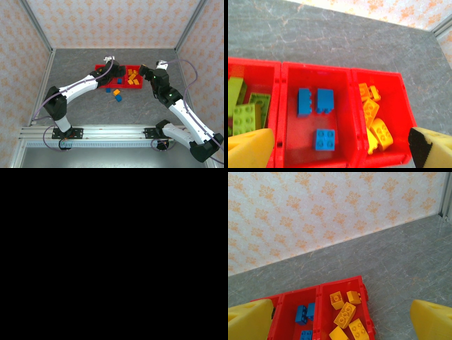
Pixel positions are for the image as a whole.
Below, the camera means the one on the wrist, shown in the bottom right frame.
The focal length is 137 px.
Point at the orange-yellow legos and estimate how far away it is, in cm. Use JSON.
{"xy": [349, 313], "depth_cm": 36.4}
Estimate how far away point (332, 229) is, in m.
0.604
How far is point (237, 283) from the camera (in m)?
0.655
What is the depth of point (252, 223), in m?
0.556
